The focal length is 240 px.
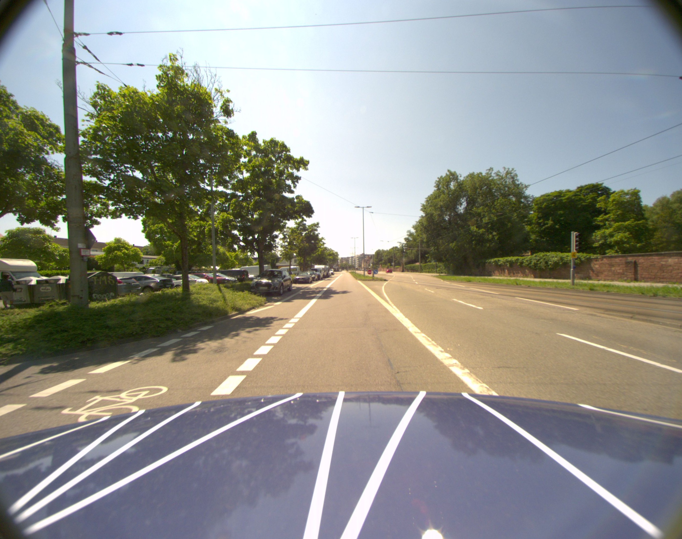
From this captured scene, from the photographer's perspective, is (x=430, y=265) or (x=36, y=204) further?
(x=430, y=265)

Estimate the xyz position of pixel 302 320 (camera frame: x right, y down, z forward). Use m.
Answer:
(-1.35, 1.62, 8.12)

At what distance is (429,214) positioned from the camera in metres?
42.8

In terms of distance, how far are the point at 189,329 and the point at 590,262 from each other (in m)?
28.4

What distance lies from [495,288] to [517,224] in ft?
80.5

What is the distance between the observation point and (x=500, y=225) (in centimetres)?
3629

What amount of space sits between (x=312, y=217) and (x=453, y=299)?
11.3m

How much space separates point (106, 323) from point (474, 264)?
136 ft

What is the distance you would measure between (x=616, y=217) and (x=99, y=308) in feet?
270

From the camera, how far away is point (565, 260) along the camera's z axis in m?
21.9

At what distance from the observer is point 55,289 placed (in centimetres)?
1240

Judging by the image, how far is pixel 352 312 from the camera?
8.96 m

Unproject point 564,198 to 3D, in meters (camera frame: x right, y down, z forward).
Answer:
(54.28, -17.86, 58.45)

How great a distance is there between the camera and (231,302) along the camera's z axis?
10.6m

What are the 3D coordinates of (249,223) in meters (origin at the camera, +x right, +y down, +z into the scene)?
(-7.55, -3.98, 19.53)

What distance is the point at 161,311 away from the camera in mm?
6877

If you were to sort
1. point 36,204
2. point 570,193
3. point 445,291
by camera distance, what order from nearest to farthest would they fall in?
point 36,204 < point 445,291 < point 570,193

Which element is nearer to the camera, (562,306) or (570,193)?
(562,306)

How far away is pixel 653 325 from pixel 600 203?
73.0m

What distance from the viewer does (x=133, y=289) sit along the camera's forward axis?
15.8 m

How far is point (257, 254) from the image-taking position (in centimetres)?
2048

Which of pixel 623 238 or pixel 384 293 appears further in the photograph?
pixel 623 238

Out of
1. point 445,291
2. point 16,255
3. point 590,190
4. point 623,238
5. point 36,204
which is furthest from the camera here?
point 590,190
